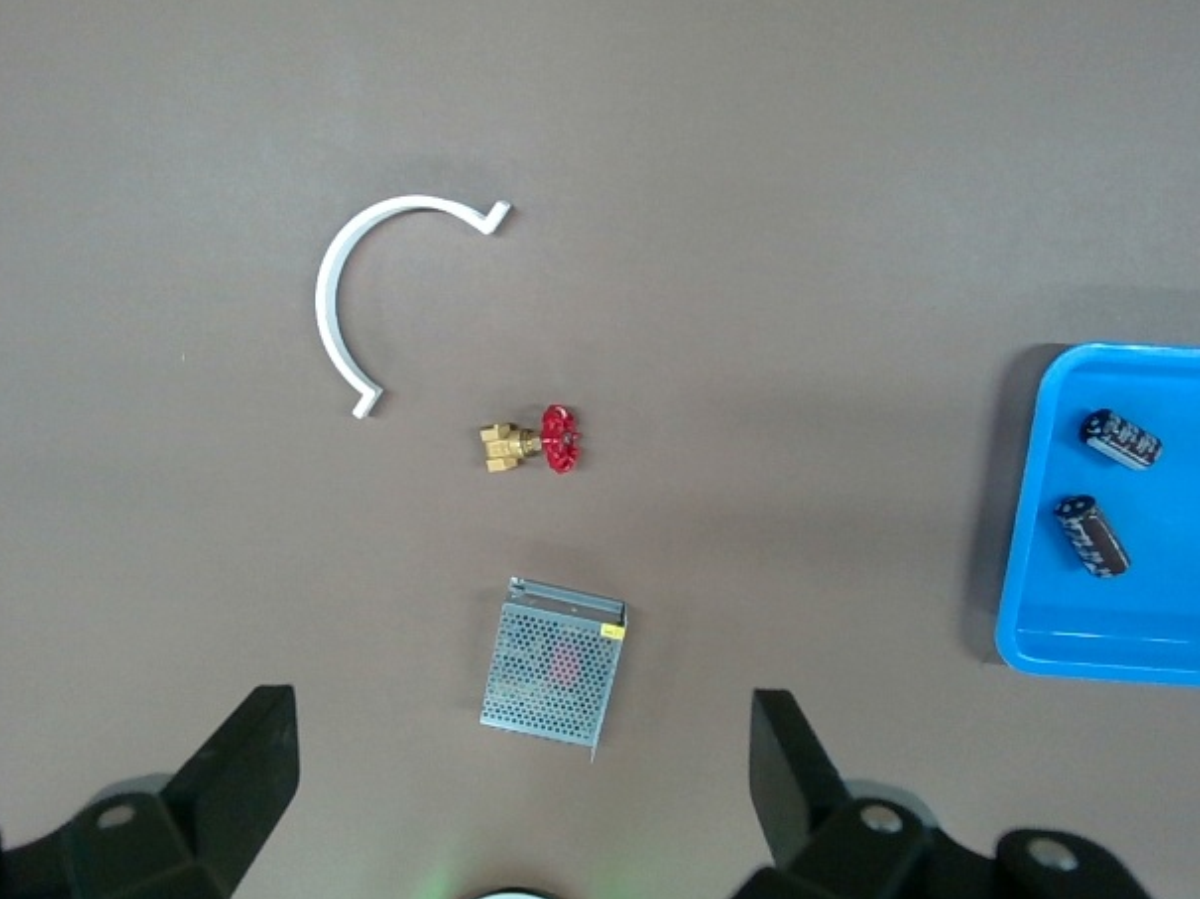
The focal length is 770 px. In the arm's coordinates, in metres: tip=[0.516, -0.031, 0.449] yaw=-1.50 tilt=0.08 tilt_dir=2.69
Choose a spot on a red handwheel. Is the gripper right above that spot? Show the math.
Red handwheel: pixel (558, 433)
Where the gripper would land: (581, 429)
Gap right in the picture: about -0.017 m
Gap up in the picture: about 0.003 m
Picture right, in the arm's axes = (cos(yaw), sin(yaw)) = (cos(-1.50), sin(-1.50)) = (0.071, -0.997)
Picture up, in the arm's axes = (-sin(yaw), cos(yaw)) = (0.997, 0.071)
Move = gap right * picture right + gap up * picture up = -0.017 * (0.071, -0.997) + 0.003 * (0.997, 0.071) = (0.002, 0.017) m
Target = tip + move = (0.516, -0.031) + (0.002, 0.017) = (0.518, -0.014) m
Length of the move = sqrt(0.002^2 + 0.017^2) = 0.017 m
Lined up (within 0.02 m)? 0.017 < 0.02, so yes
